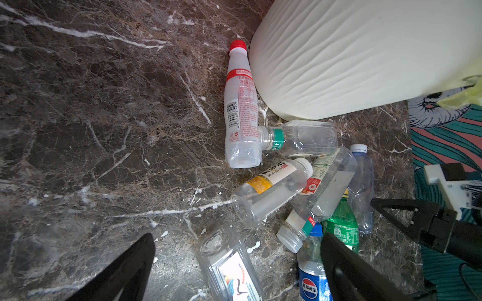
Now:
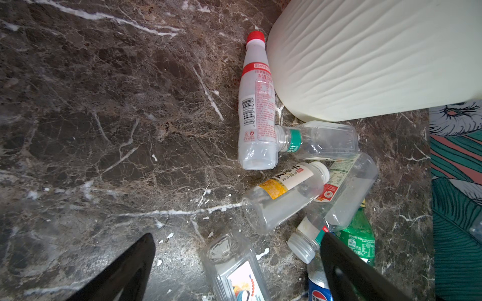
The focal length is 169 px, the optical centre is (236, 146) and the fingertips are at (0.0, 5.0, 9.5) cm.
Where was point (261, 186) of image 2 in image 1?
[249, 183]
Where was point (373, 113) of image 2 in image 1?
[348, 110]
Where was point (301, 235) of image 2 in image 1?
[289, 227]
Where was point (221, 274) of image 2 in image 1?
[213, 264]
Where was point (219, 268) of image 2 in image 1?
[211, 259]
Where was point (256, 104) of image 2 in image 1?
[239, 107]
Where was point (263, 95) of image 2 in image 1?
[246, 99]
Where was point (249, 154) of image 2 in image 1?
[234, 153]
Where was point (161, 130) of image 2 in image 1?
[152, 135]
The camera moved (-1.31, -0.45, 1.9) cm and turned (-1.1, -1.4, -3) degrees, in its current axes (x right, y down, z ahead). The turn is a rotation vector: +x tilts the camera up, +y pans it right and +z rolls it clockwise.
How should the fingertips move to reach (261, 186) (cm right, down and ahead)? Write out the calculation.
In image 1: (249, 183)
Lens distortion: small
Corrected for the turn = (249, 183) rotated by (1.1, 1.4, 3) degrees = (251, 180)
Shift in x = 251 - 261 = -10 px
Pixels from centre = 251 - 236 = 15 px
Depth = (focal length × move right - pixels from centre × move ahead) / shift = (169 × (-1.31) - 15 × 1.9) / (-10) = (-221.39 - 28.5) / (-10) = -249.89 / (-10) = 25.0 cm
Right of the camera ≈ 3.7 cm
Down from the camera ≈ 5.6 cm
Offset = (right, down, depth) - fingertips = (3.7, 5.6, 25.0) - (0.0, 5.0, 9.5) = (3.7, 0.6, 15.5) cm
Is that point where the fingertips would close? no
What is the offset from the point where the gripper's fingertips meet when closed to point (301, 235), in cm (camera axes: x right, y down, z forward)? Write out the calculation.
In image 1: (289, 227)
Lens distortion: small
Corrected for the turn = (289, 227) rotated by (1.1, 1.4, 3) degrees = (289, 226)
Shift in x = 289 - 301 = -12 px
Pixels from centre = 289 - 236 = 53 px
Depth = (focal length × move right - pixels from centre × move ahead) / shift = (169 × (-1.31) - 53 × 1.9) / (-12) = (-221.39 - 100.7) / (-12) = -322.09 / (-12) = 26.8 cm
Right of the camera ≈ 10.3 cm
Down from the camera ≈ 13.4 cm
Offset = (right, down, depth) - fingertips = (10.3, 13.4, 26.8) - (0.0, 5.0, 9.5) = (10.3, 8.4, 17.3) cm
Is that point where the fingertips would close? no
